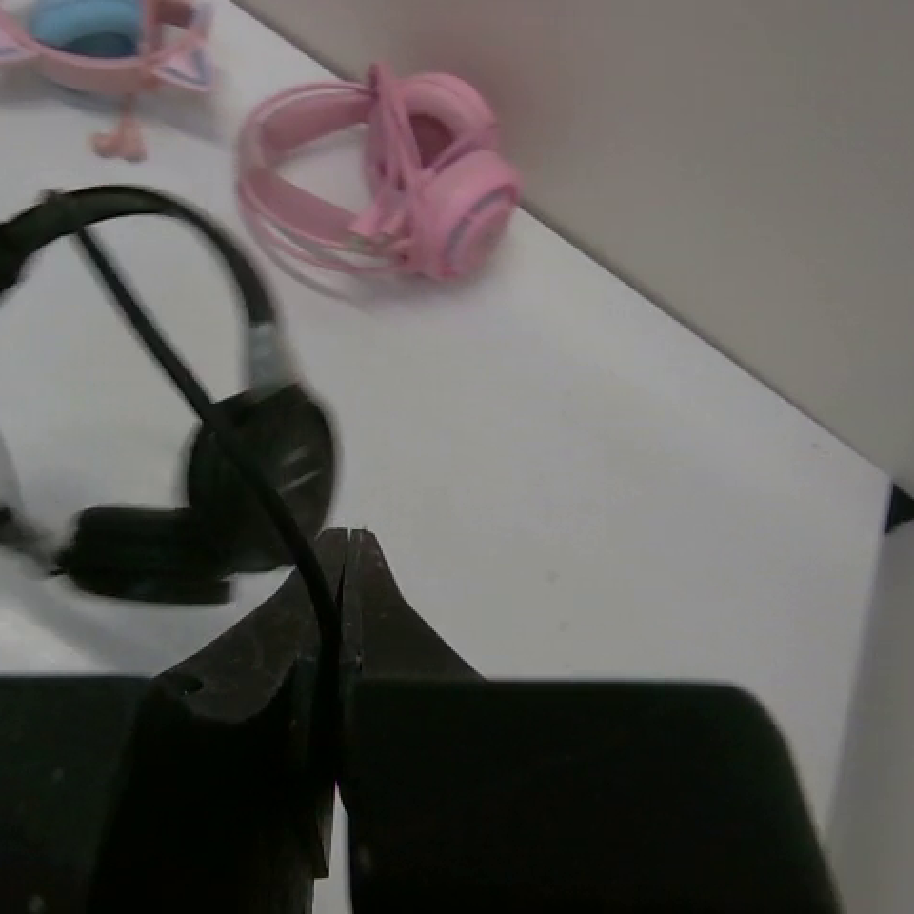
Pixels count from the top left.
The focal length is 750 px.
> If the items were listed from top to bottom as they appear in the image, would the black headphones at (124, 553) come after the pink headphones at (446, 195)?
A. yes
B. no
A.
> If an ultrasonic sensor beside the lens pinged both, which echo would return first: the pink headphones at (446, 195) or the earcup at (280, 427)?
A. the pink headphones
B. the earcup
B.
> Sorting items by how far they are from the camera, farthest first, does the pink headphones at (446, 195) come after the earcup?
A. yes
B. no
B.
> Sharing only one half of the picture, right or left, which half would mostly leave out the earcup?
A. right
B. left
A.
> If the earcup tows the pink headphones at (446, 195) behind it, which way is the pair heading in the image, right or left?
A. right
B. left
B.
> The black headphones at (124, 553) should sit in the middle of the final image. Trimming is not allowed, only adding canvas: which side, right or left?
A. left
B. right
A.
